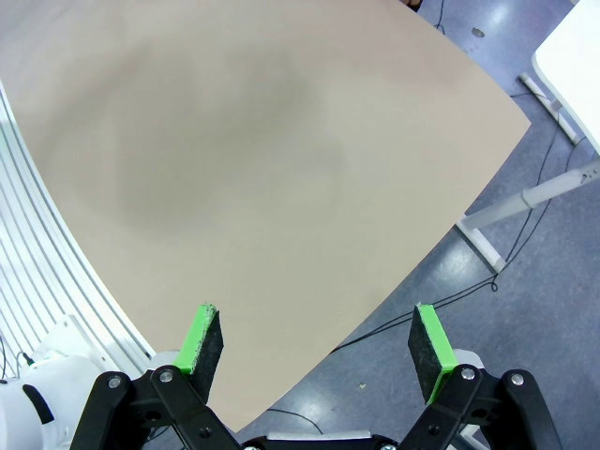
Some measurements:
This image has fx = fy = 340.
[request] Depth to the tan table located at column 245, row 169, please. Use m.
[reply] 0.394 meters.
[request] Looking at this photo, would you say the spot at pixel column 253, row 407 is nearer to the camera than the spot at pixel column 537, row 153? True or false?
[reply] True.
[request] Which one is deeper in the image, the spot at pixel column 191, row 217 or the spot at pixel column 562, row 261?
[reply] The spot at pixel column 562, row 261.
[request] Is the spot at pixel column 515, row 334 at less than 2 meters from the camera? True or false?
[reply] True.
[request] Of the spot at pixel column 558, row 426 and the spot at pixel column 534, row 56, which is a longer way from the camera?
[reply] The spot at pixel column 558, row 426.
